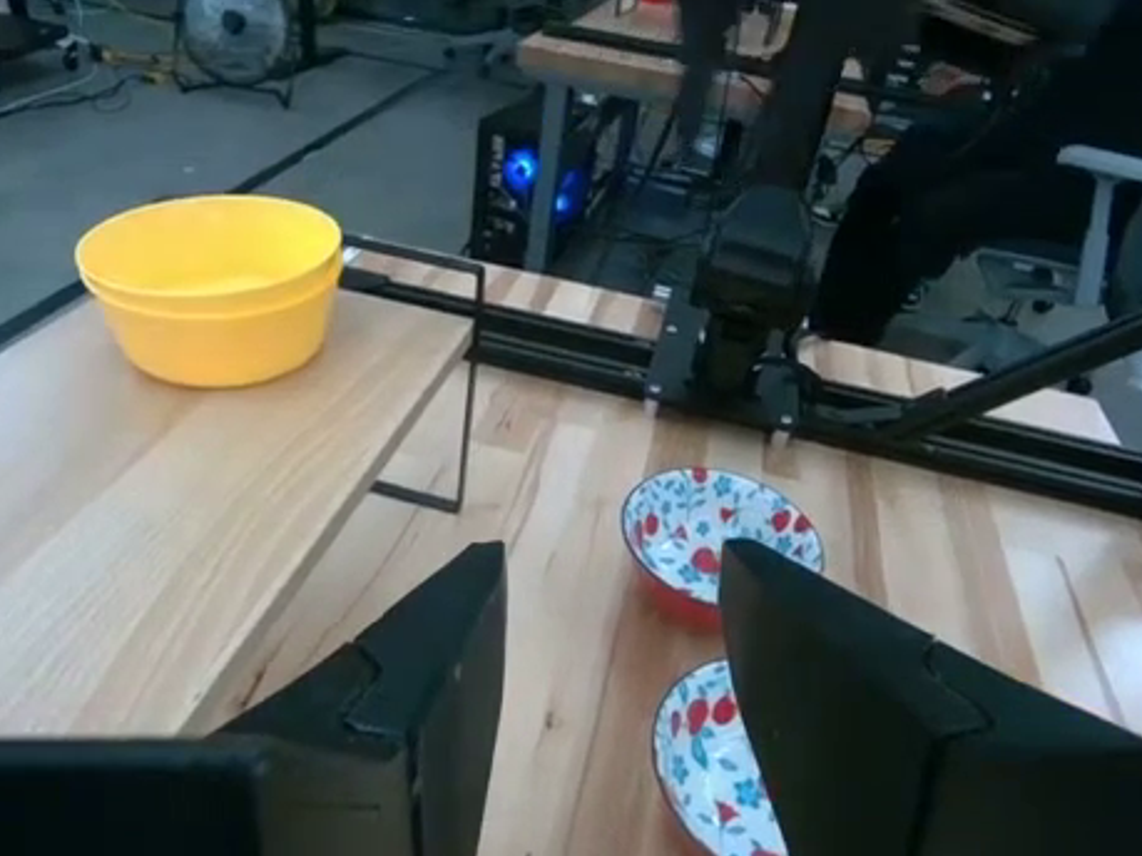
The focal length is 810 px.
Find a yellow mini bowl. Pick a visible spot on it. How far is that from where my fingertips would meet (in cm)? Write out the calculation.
Where the fingertips would meet: pixel (622, 582), depth ≈ 11.0 cm
Yellow mini bowl: pixel (207, 269), depth ≈ 40.1 cm
Ahead = object depth - fingertip depth = 40.1 - 11.0 = 29.1 cm
Right of the fingertips ≈ -18.0 cm
Down from the fingertips ≈ -10.5 cm
Distance = √(ahead² + right² + down²) = √(29.1² + (-18.0)² + (-10.5)²) = 35.8 cm
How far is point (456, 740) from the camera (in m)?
0.073
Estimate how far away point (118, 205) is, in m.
2.740
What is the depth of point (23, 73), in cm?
355.4
